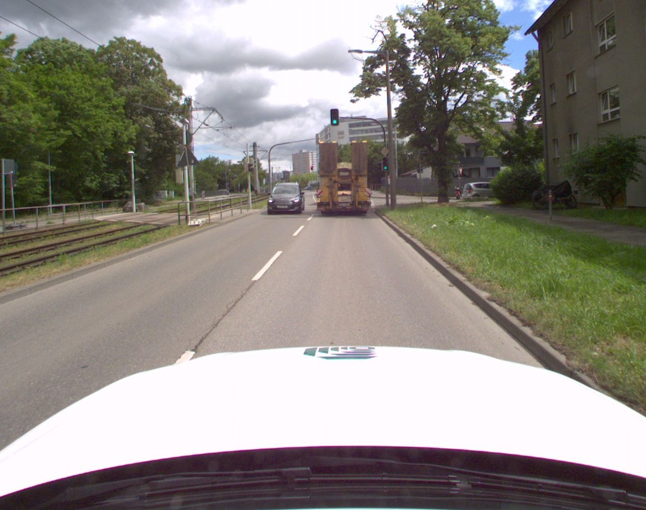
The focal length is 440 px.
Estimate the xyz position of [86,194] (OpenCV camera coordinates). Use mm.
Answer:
(-21144, -5415, 39289)

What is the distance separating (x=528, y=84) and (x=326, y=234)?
26602 millimetres

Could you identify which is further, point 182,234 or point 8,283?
point 182,234

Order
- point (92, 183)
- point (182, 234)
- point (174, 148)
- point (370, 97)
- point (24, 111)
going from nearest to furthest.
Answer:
point (182, 234) < point (370, 97) < point (24, 111) < point (92, 183) < point (174, 148)

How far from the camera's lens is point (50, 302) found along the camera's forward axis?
6293 millimetres

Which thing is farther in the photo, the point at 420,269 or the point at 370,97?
the point at 370,97

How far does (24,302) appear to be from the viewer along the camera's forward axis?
625 centimetres

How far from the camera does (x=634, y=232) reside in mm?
9546

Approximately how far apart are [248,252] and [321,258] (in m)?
2.00

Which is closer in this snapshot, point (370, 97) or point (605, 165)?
point (605, 165)

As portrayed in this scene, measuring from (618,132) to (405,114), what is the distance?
9.63 m

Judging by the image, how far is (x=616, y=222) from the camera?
11650mm

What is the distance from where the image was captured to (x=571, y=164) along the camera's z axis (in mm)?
13967

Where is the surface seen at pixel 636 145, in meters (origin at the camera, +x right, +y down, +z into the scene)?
(9.79, -3.36, 13.02)

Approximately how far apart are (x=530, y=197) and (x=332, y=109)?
491 inches

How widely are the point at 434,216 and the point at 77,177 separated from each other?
31335 mm

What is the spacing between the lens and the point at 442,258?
8.04 metres

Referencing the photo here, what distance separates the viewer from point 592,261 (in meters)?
6.55

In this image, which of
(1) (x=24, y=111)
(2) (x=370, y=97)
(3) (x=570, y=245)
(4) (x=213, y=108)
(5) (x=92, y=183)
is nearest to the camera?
(3) (x=570, y=245)

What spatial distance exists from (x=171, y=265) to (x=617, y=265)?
755 cm

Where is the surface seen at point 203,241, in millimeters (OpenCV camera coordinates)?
(-3311, -414, 12278)

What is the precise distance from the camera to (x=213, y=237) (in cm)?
1321

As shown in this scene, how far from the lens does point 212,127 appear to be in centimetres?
3043
